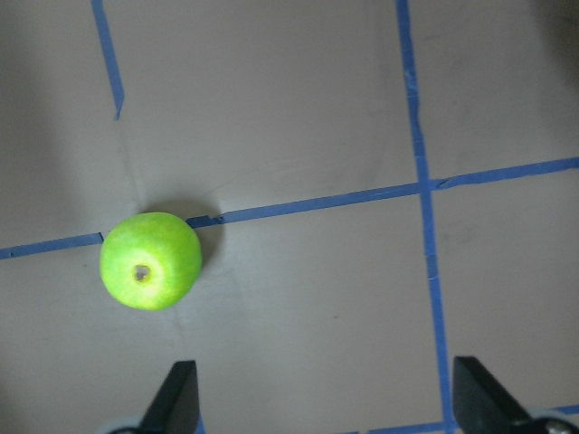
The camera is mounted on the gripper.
What is the forward (approach-axis) distance from the jaw tips to the green apple in meters? A rough figure will do. Just the number. 0.16
Checking alignment with the green apple: does the arm go left or right? left
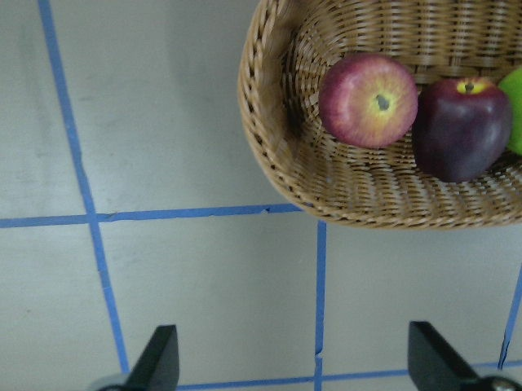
What is the forward (approach-axis) distance from the jaw tips to the green apple at (510, 85) in meters? A rough figure will do. Just the number. 0.18
Checking alignment with the red apple at (369, 90): does the arm go left or right? right
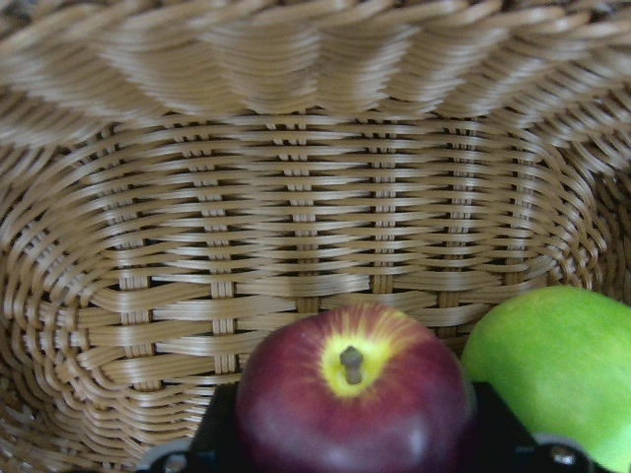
Checking alignment with the green apple at (550, 349): does the arm go left or right? right
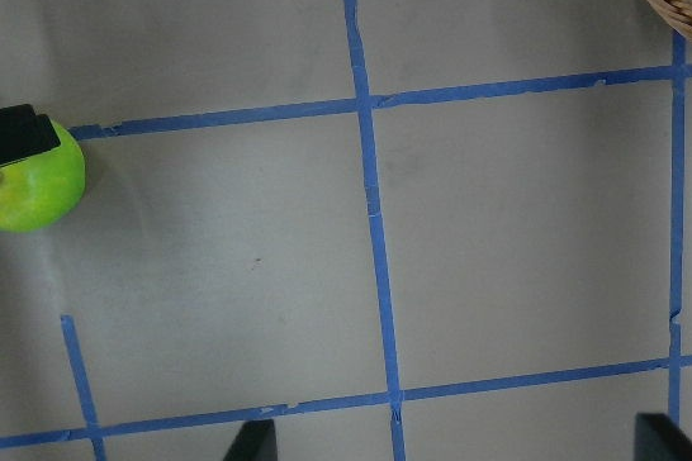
Checking alignment with the green apple: does the arm go left or right? left
